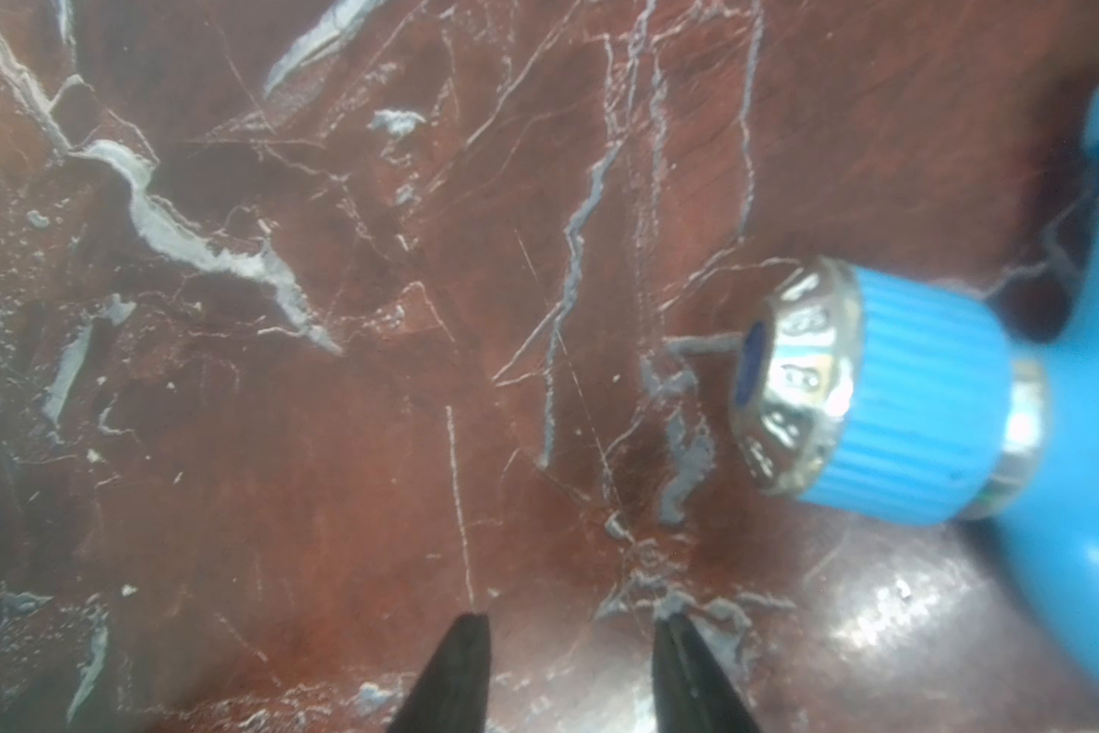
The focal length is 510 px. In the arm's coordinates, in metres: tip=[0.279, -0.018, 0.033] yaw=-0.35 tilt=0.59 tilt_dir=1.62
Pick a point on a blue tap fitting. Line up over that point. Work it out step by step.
Blue tap fitting: pixel (897, 415)
Where the gripper would land: (597, 592)
Offset right in the image ≈ 0.050 m
Offset up in the image ≈ 0.040 m
Image right, in the arm's axes = (cos(yaw), sin(yaw)) = (cos(-0.35), sin(-0.35)) = (0.939, -0.343)
Image up, in the arm's axes = (-sin(yaw), cos(yaw)) = (0.343, 0.939)
Move = offset right · image right + offset up · image up = 0.050 · (0.939, -0.343) + 0.040 · (0.343, 0.939) = (0.061, 0.020) m
Goal = tip + move = (0.279, -0.018) + (0.061, 0.020) = (0.340, 0.002) m
Length of the move = √(0.061² + 0.020²) = 0.064 m
Lined up to begin with (within 0.02 m)? 0.064 ≥ 0.02, so no
